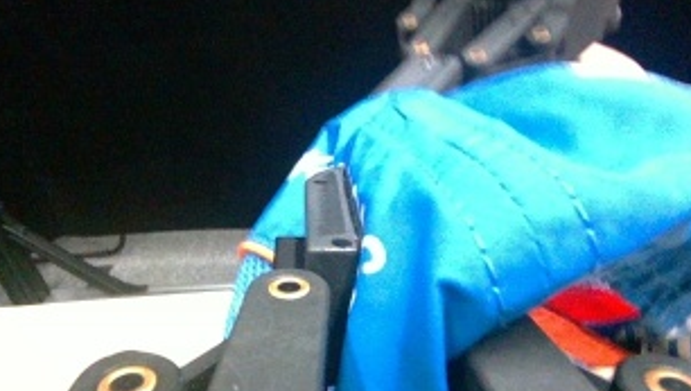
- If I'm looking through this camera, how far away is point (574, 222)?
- ~6.9 cm
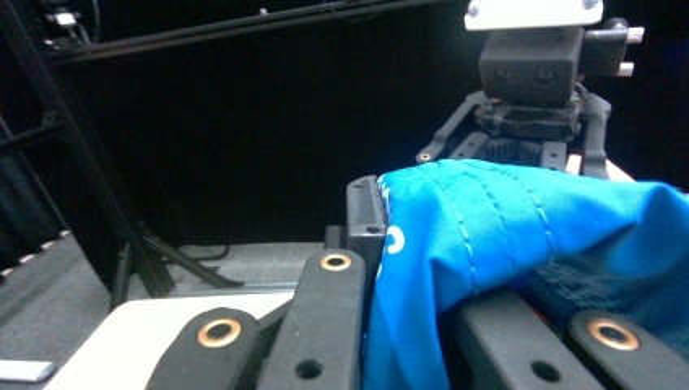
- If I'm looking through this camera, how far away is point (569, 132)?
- ~17.3 cm
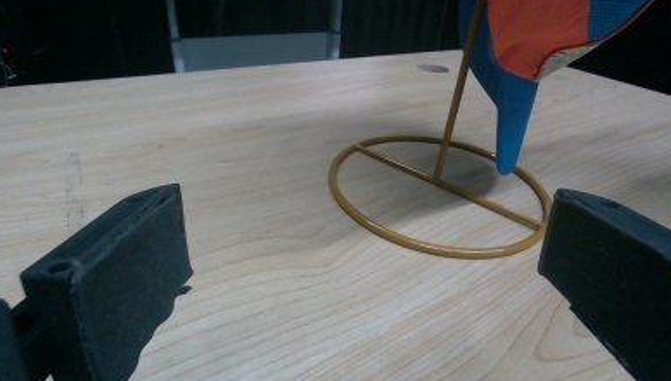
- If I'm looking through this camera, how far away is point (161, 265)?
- ~8.1 cm
